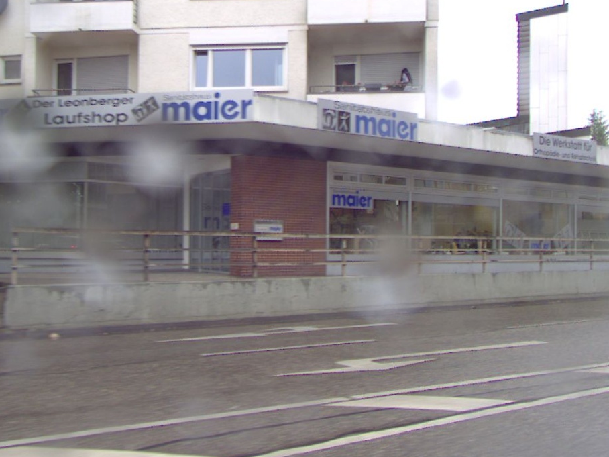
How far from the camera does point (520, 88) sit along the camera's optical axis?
51.2 m

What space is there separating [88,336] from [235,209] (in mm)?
5185

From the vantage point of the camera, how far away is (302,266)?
15995 mm

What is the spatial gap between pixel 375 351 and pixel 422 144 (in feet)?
31.6

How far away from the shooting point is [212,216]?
17238mm

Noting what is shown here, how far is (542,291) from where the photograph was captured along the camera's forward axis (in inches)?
745

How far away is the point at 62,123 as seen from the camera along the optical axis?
13578 millimetres

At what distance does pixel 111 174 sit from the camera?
628 inches

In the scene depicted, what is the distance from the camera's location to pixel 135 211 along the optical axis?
53.9 feet

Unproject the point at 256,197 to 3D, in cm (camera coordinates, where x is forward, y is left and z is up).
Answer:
(1511, 112, 68)

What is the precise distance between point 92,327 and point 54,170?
5.99 meters

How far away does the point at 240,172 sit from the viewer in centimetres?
1484

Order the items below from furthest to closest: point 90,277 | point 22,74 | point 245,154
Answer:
1. point 22,74
2. point 245,154
3. point 90,277

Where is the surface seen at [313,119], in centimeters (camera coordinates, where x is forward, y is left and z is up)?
(1428, -16, 224)

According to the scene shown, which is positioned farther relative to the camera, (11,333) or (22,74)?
(22,74)

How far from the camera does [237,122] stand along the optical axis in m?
13.8

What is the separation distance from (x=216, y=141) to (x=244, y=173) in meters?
0.93

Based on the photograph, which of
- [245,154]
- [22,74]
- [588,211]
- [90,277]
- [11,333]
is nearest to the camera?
[11,333]

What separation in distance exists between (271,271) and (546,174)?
1079cm

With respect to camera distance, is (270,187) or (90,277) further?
(270,187)

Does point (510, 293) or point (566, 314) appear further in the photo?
point (510, 293)

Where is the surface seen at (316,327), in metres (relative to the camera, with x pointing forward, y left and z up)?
(13.85, -0.21, -1.97)

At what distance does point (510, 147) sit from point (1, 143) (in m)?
13.1
